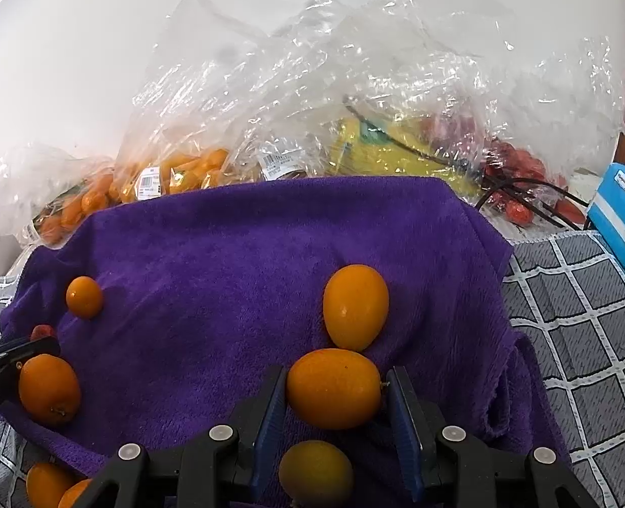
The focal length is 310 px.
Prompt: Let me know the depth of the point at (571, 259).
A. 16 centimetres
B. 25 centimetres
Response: A

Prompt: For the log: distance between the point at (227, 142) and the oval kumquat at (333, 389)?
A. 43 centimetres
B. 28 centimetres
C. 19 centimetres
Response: B

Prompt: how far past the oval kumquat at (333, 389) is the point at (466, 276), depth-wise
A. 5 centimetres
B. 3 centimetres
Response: B

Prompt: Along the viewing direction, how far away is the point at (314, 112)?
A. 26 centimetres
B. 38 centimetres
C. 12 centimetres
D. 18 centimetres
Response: A

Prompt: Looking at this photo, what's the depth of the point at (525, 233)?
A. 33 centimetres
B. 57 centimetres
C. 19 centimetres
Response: C

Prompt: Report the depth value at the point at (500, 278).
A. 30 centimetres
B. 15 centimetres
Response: B

